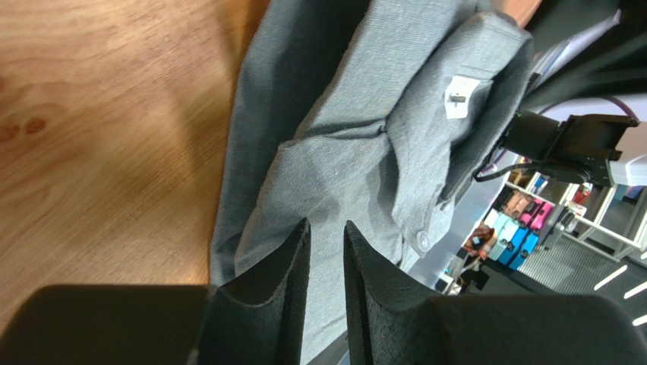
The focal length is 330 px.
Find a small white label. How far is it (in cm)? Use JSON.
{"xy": [461, 87], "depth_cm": 18.2}
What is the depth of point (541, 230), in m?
3.85
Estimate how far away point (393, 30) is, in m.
0.12
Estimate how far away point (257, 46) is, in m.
0.10
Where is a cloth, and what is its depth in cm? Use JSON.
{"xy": [349, 150], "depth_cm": 13.4}
